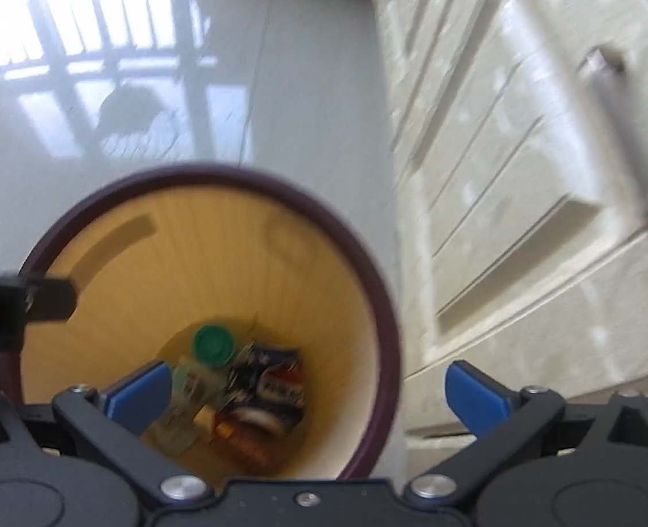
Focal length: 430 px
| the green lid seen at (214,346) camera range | 465mm. |
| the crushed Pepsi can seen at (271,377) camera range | 437mm. |
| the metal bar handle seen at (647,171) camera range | 124mm. |
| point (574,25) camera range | 161mm. |
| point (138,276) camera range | 338mm. |
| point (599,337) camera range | 151mm. |
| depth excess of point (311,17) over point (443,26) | 417mm. |
